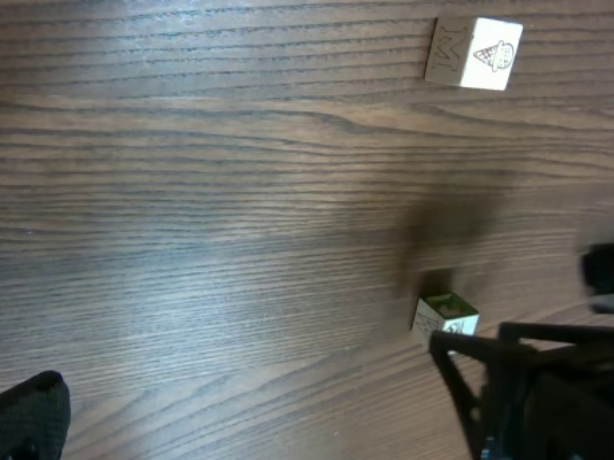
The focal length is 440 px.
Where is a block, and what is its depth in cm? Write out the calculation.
Position in the image: (473, 40)
Edges: (431, 44), (513, 59)
Apparent size = √((513 − 431)² + (59 − 44)²) = 83 px
Actual size ≈ 4.0 cm
Depth = focal length × actual size / apparent size = 440 × 4.0 / 83 = 21.2 cm
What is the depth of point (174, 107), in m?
0.192
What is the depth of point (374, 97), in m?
0.225
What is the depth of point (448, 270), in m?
0.302
